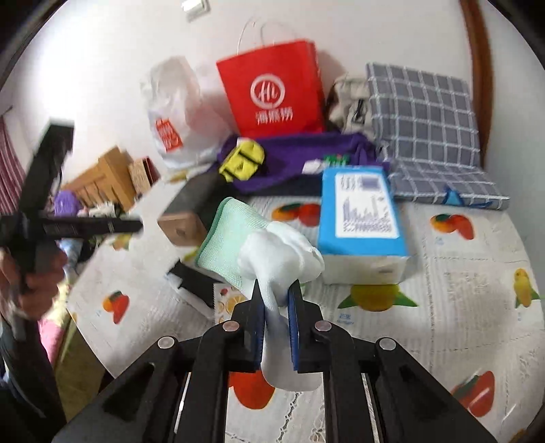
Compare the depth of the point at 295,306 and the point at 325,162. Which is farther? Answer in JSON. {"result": "point at 325,162"}
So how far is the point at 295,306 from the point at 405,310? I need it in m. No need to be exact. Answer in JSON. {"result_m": 0.16}
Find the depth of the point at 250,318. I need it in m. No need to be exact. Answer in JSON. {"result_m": 0.08}
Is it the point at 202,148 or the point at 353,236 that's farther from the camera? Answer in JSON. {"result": "point at 202,148"}
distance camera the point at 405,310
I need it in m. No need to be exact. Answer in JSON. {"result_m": 0.18}
